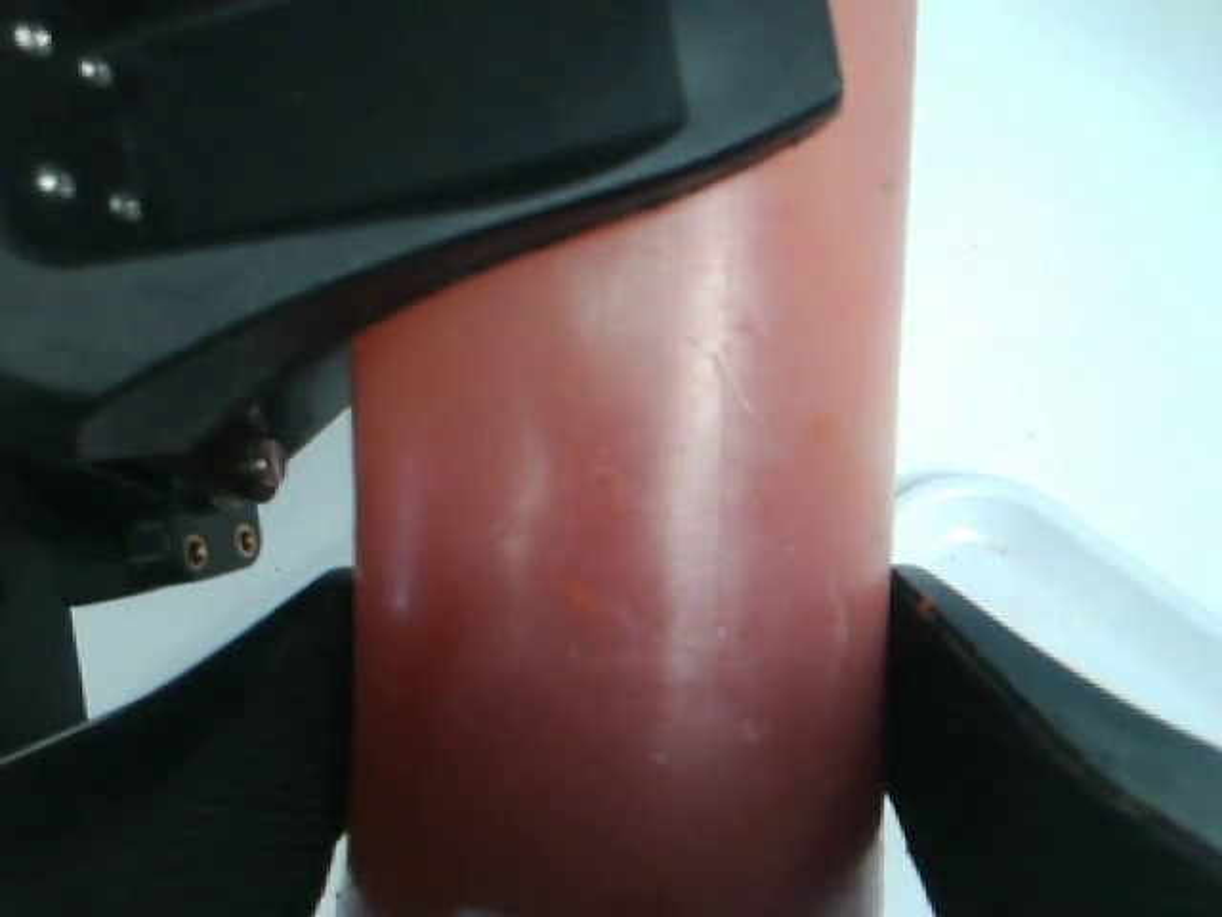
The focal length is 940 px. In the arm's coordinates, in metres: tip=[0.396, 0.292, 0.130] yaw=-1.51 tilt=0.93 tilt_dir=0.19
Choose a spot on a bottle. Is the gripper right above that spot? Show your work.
Bottle: at (631, 572)
Where the gripper would land: (622, 683)
Error right in the picture ≈ 0.006 m
Error up in the picture ≈ -0.002 m
Picture right, in the arm's axes = (cos(yaw), sin(yaw)) = (cos(-1.51), sin(-1.51)) = (0.061, -0.998)
Picture up, in the arm's axes = (-sin(yaw), cos(yaw)) = (0.998, 0.061)
Move = error right × picture right + error up × picture up = 0.006 × (0.061, -0.998) + (-0.002) × (0.998, 0.061) = (-0.002, -0.006) m
Target = tip + move = (0.396, 0.292) + (-0.002, -0.006) = (0.394, 0.286) m
Length of the move = √((-0.002)² + (-0.006)²) = 0.006 m
Lined up (within 0.02 m)? 0.006 < 0.02, so yes
